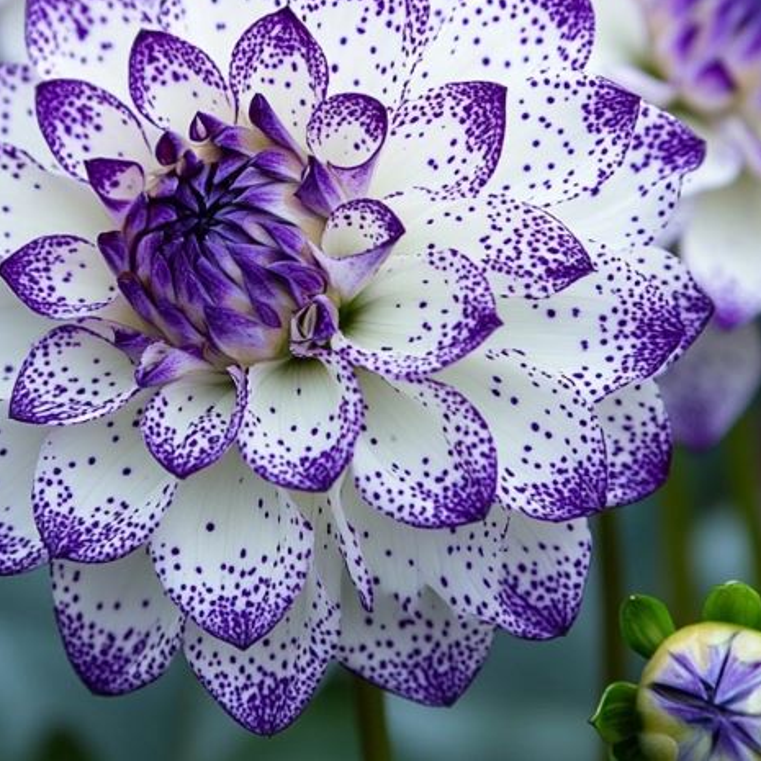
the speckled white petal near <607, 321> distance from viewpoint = 15 in
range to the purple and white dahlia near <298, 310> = 15 in
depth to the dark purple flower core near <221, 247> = 15 in
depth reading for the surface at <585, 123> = 15 in
